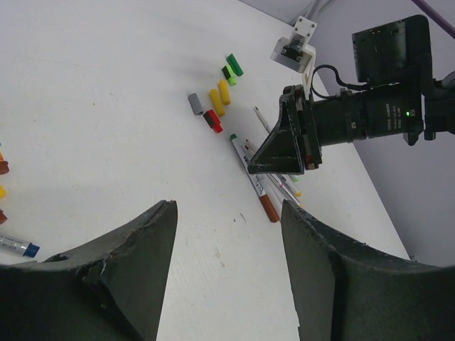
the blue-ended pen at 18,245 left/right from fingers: 15 centimetres to the left
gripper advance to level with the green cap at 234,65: 38 centimetres
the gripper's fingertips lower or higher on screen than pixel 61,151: lower
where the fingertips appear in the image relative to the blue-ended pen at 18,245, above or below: above
